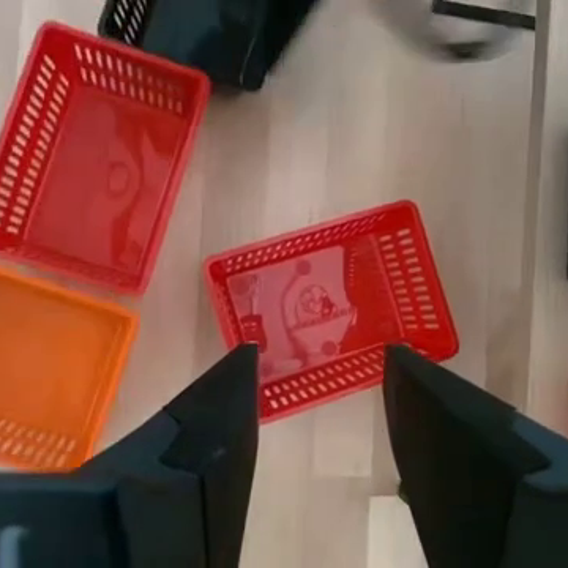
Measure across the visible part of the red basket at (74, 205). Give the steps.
True size ≈ 15.2 cm
Edges: (53, 270), (126, 46)
Size in pixels = √((126 - 53)² + (270 - 46)²) = 236 px
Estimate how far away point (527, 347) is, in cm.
26.3
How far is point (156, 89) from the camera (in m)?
0.353
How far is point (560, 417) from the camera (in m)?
0.260
